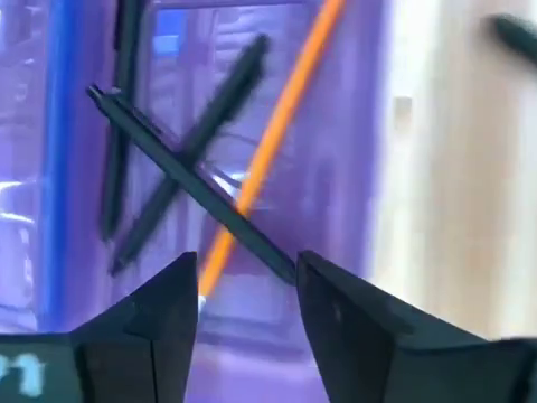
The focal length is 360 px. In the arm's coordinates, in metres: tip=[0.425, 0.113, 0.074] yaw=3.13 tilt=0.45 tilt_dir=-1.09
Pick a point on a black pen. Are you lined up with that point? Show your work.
Black pen: pixel (223, 108)
Going straight down, the gripper lands at: (270, 250)
Error right in the picture ≈ -0.022 m
Error up in the picture ≈ 0.071 m
Picture right, in the arm's axes = (cos(yaw), sin(yaw)) = (cos(3.13), sin(3.13)) = (-1.000, 0.012)
Picture up, in the arm's axes = (-sin(yaw), cos(yaw)) = (-0.012, -1.000)
Move = error right · picture right + error up · picture up = -0.022 · (-1.000, 0.012) + 0.071 · (-0.012, -1.000) = (0.021, -0.071) m
Target = tip + move = (0.425, 0.113) + (0.021, -0.071) = (0.446, 0.042) m
Length of the move = √(0.021² + (-0.071)²) = 0.074 m
Lined up (within 0.02 m)? 0.074 ≥ 0.02, so no
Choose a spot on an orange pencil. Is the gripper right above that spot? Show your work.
Orange pencil: pixel (312, 49)
Going straight down, the gripper lands at: (270, 250)
Error right in the picture ≈ 0.022 m
Error up in the picture ≈ 0.095 m
Picture right, in the arm's axes = (cos(yaw), sin(yaw)) = (cos(3.13), sin(3.13)) = (-1.000, 0.012)
Picture up, in the arm's axes = (-sin(yaw), cos(yaw)) = (-0.012, -1.000)
Move = error right · picture right + error up · picture up = 0.022 · (-1.000, 0.012) + 0.095 · (-0.012, -1.000) = (-0.023, -0.095) m
Target = tip + move = (0.425, 0.113) + (-0.023, -0.095) = (0.402, 0.018) m
Length of the move = √((-0.023)² + (-0.095)²) = 0.098 m
Lined up (within 0.02 m)? 0.098 ≥ 0.02, so no
